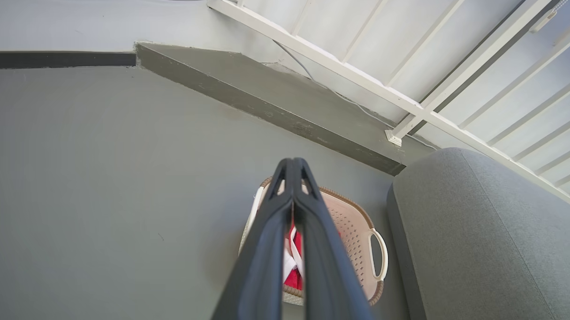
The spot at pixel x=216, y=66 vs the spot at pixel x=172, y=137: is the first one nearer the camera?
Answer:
no
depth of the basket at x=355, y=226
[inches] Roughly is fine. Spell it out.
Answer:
twenty-two inches
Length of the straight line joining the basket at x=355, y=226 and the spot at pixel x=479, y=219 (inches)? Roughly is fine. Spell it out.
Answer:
ten inches
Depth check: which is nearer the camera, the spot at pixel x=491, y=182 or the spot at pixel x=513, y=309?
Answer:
the spot at pixel x=513, y=309
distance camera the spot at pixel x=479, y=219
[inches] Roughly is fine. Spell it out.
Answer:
nineteen inches
